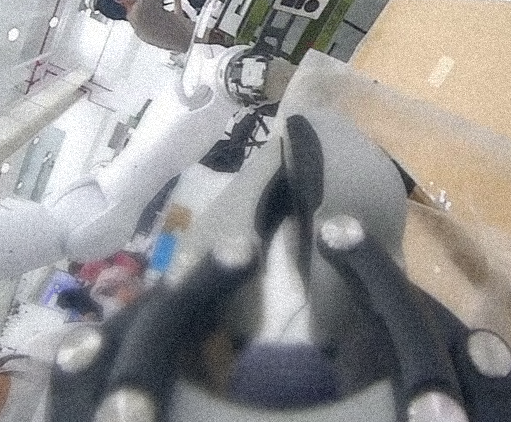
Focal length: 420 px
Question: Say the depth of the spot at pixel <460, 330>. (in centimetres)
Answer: Maybe 7.7cm.

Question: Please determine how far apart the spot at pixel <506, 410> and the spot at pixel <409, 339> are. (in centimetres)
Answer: Just about 1.8cm.

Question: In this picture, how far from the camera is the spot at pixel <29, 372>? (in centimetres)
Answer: Roughly 102.4cm.

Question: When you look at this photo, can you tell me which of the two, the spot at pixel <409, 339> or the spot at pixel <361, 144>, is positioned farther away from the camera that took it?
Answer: The spot at pixel <361, 144> is the farther one.

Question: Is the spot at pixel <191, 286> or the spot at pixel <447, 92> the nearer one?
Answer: The spot at pixel <191, 286>, I think.

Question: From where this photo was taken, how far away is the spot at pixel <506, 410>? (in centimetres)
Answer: Around 6.4cm.

